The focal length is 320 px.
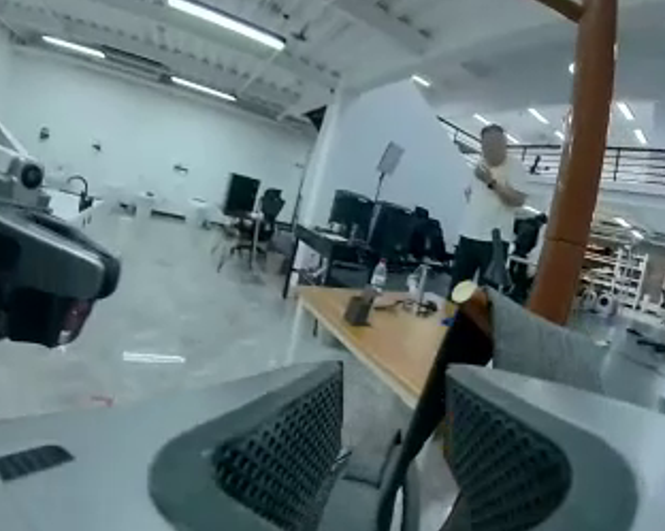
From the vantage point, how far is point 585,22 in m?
0.158

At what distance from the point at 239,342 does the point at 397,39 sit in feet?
9.382

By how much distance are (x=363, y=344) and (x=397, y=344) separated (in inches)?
5.63

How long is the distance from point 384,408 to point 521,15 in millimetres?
2805

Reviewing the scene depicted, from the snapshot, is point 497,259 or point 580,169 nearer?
point 580,169

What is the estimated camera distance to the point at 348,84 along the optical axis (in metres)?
3.617

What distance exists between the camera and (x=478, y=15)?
5.936 feet

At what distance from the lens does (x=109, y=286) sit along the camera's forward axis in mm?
168

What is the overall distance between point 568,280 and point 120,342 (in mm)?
2742

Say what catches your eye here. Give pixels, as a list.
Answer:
- strap (410,440)

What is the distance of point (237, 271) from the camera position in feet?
14.496

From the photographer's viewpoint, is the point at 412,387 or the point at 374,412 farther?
the point at 374,412

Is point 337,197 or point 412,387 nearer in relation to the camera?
point 412,387

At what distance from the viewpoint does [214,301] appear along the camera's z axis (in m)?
3.325

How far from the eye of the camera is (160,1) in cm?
273.1

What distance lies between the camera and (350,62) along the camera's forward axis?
133.82 inches

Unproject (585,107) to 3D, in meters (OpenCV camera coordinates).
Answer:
(0.178, -0.110, 0.167)

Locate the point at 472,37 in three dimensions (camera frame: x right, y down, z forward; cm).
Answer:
(101.1, -173.2, 191.0)
